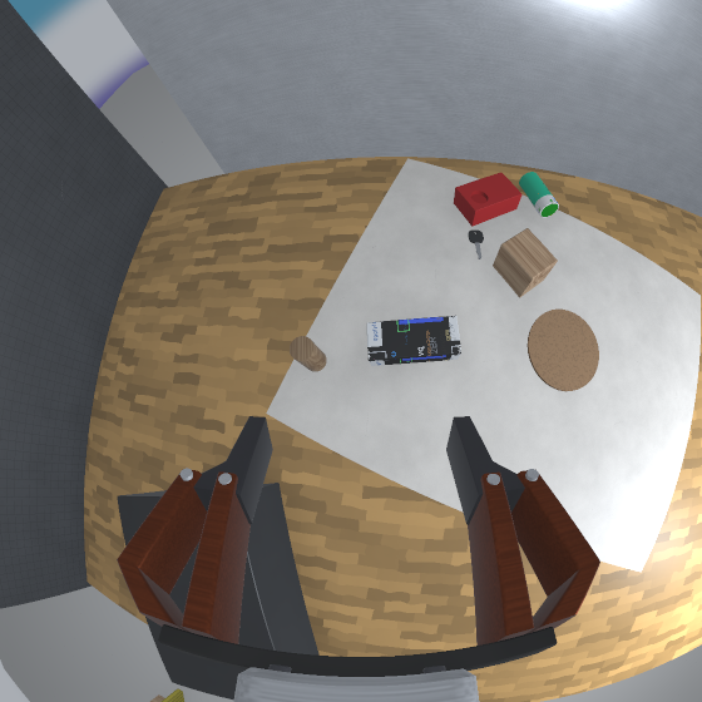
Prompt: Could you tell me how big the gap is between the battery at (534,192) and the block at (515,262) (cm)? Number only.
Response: 7.0

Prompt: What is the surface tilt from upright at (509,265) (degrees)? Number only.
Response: 1

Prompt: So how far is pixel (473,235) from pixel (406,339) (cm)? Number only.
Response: 17.6

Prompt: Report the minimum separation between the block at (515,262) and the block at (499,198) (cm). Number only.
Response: 5.7

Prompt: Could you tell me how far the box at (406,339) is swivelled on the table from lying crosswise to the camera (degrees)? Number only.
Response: 2

